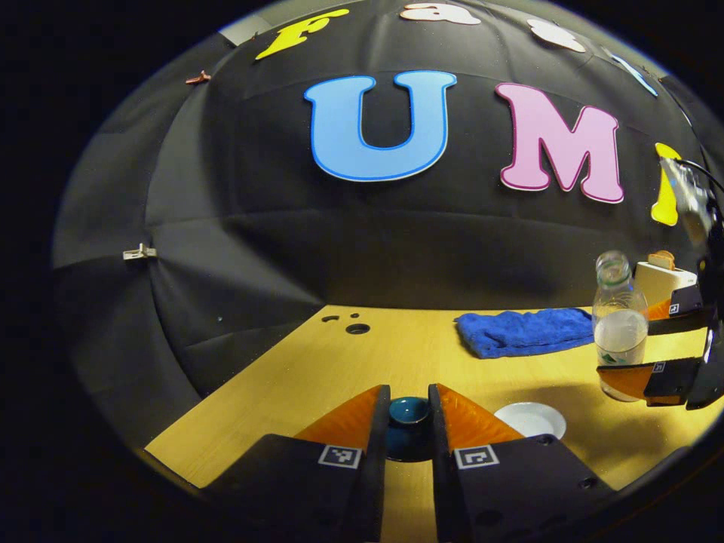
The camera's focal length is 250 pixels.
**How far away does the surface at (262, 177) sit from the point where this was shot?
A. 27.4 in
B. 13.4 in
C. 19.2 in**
C

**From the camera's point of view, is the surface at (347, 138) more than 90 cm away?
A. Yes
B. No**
B

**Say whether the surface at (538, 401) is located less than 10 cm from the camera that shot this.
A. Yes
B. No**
B

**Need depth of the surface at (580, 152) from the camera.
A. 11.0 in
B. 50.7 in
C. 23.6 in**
A

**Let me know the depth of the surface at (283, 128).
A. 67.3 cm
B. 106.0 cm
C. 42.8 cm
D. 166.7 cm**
C

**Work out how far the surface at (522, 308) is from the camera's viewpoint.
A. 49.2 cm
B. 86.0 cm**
A

